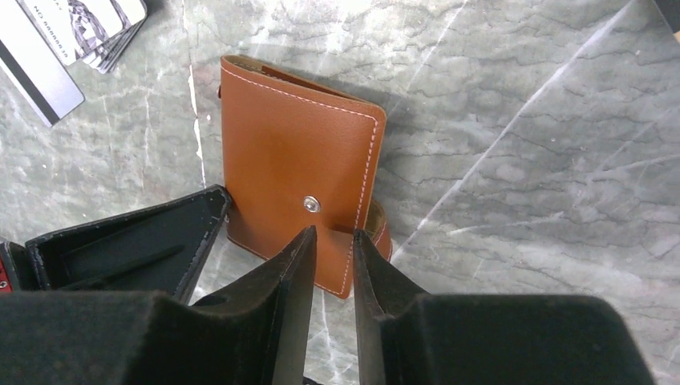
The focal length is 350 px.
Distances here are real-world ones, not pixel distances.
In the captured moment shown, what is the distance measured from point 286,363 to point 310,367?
19.7 cm

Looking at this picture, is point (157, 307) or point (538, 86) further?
point (538, 86)

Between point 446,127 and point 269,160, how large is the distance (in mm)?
77

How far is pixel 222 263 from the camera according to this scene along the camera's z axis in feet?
0.772

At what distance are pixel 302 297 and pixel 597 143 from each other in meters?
0.114

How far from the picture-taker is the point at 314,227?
0.148 metres

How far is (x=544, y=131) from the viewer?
125 mm

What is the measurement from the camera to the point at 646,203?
125 mm

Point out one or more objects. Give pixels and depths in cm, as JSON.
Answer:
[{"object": "card holder", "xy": [297, 152], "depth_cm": 14.7}, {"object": "credit cards", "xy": [73, 32], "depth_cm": 16.9}]

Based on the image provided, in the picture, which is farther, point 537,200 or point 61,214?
point 61,214

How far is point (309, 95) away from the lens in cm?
13.1

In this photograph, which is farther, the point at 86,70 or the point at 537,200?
the point at 86,70

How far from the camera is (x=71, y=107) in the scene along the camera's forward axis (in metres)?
0.213

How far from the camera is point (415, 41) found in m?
0.126

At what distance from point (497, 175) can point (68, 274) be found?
182 millimetres

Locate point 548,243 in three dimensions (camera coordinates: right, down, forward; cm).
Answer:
(8.5, 2.2, 14.5)

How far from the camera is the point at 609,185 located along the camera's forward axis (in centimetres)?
12.6

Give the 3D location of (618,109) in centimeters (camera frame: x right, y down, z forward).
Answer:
(9.0, -2.7, 11.4)
